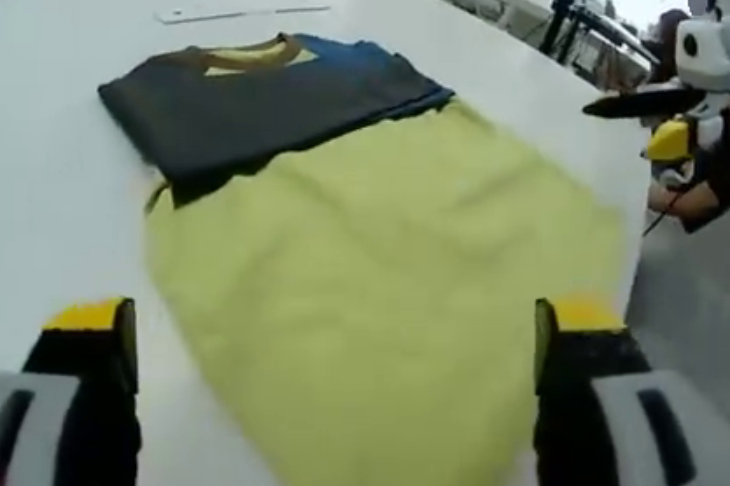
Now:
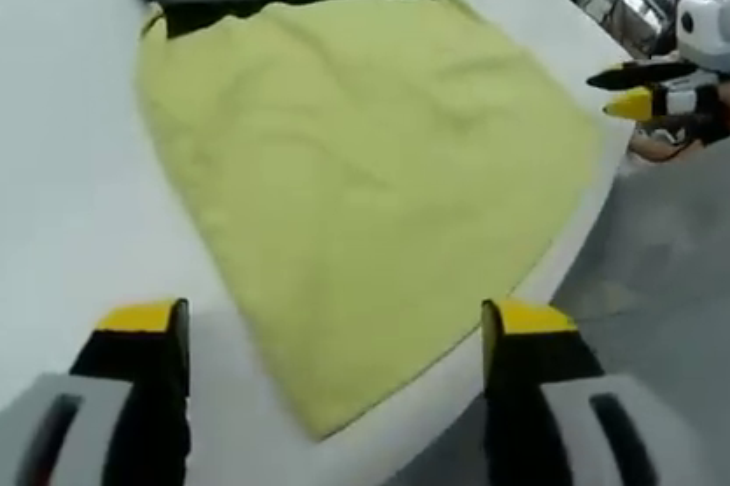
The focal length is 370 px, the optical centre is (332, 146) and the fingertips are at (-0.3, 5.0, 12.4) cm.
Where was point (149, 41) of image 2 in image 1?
[156, 217]
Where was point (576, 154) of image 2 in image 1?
[601, 261]
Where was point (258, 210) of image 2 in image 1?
[298, 403]
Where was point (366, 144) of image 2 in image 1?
[395, 310]
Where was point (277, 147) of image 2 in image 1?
[307, 332]
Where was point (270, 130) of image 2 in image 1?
[297, 313]
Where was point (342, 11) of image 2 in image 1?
[351, 148]
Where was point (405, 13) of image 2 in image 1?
[414, 136]
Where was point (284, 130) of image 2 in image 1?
[311, 310]
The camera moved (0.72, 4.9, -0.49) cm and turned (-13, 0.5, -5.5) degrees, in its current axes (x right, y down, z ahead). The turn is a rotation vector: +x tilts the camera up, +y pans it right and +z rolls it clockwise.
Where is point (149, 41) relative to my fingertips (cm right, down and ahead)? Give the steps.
In image 1: (156, 217)
Lens distortion: too large to triangulate
Depth ≈ 19.9 cm
Right of the camera ≈ -11.1 cm
Down from the camera ≈ -6.4 cm
Offset = (right, down, depth) − fingertips = (-11.1, -6.4, 19.9) − (-0.3, 5.0, 12.4) = (-10.8, -11.4, 7.5) cm
Between the fingers? no
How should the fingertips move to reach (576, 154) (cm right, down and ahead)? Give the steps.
In image 1: (601, 261)
Lens distortion: too large to triangulate
Depth ≈ 26.5 cm
Right of the camera ≈ 20.8 cm
Down from the camera ≈ 0.7 cm
Offset = (right, down, depth) − fingertips = (20.8, 0.7, 26.5) − (-0.3, 5.0, 12.4) = (21.1, -4.3, 14.1) cm
Between the fingers? no
